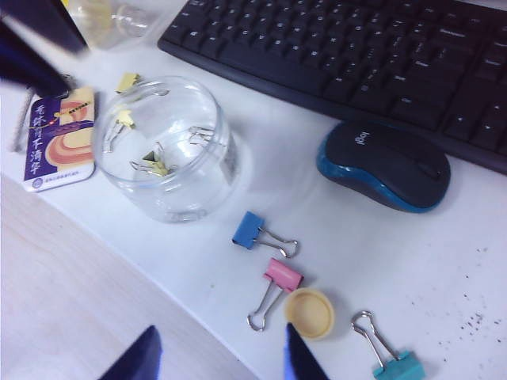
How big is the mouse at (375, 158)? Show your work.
Physical span ≈ 9.4 cm
Endpoints: (325, 137), (446, 189)
Span in the image = √((446 - 325)² + (189 - 137)²) = 132 px
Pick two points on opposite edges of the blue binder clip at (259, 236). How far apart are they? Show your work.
Physical span ≈ 4.6 cm
Endpoints: (239, 226), (294, 255)
Span in the image = √((294 - 239)² + (255 - 226)²) = 62 px
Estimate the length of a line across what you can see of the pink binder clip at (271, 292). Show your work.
Physical span ≈ 4.9 cm
Endpoints: (251, 328), (287, 267)
Span in the image = √((287 - 251)² + (328 - 267)²) = 71 px
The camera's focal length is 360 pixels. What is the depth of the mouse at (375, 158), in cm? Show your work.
Distance = focal length · physical span / span in the image = 360 · 9.4 / 132 = 25.6 cm
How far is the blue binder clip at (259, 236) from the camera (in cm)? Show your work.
Distance = focal length · physical span / span in the image = 360 · 4.6 / 62 = 26.7 cm
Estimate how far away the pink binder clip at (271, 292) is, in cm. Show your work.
Distance = focal length · physical span / span in the image = 360 · 4.9 / 71 = 24.8 cm
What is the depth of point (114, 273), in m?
0.35
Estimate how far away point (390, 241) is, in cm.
26.1
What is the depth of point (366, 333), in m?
0.23
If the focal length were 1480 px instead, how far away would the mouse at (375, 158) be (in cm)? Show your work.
Distance = focal length · physical span / span in the image = 1480 · 9.4 / 132 = 105.4 cm
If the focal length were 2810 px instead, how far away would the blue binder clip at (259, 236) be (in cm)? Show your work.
Distance = focal length · physical span / span in the image = 2810 · 4.6 / 62 = 208.5 cm
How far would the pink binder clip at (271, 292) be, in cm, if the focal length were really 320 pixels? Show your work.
Distance = focal length · physical span / span in the image = 320 · 4.9 / 71 = 22.1 cm
